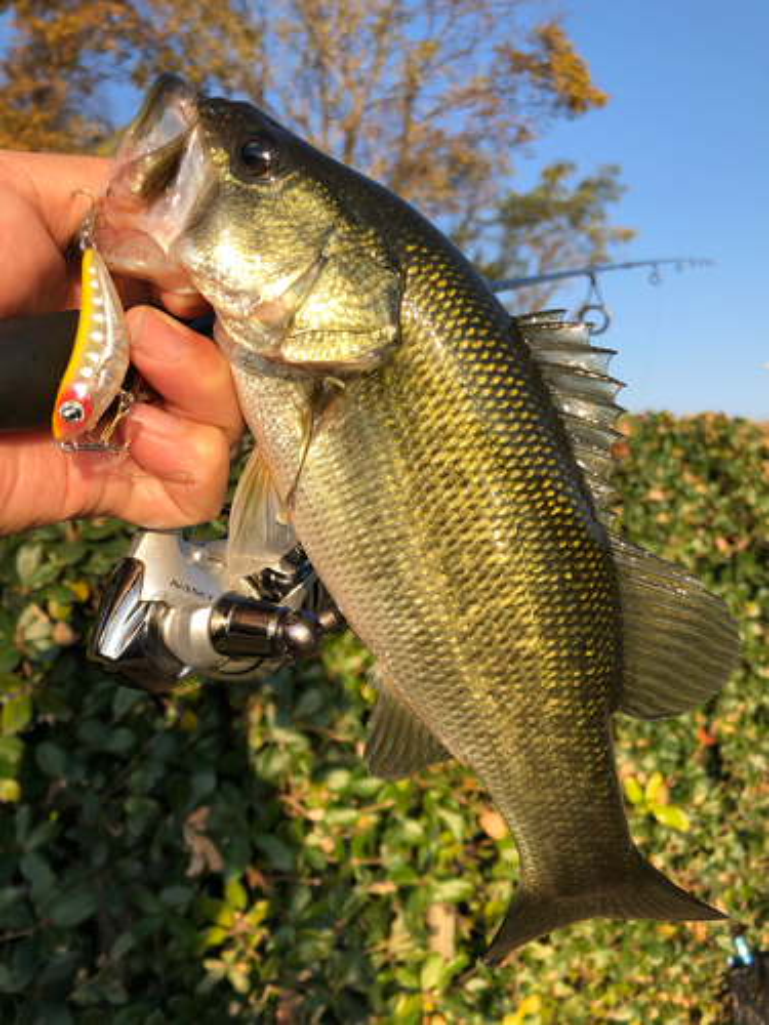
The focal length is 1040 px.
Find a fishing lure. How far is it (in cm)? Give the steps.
Position in the image: (95, 363)
Edges: (85, 449), (89, 240)
Apparent size = sqrt((89 - 85)^2 + (449 - 240)^2) = 209 px
Actual size ≈ 5.8 cm
Depth = focal length * actual size / apparent size = 1040 * 5.8 / 209 = 28.9 cm
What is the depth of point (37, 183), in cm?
34.2
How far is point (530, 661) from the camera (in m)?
0.320
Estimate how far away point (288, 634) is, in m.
0.314
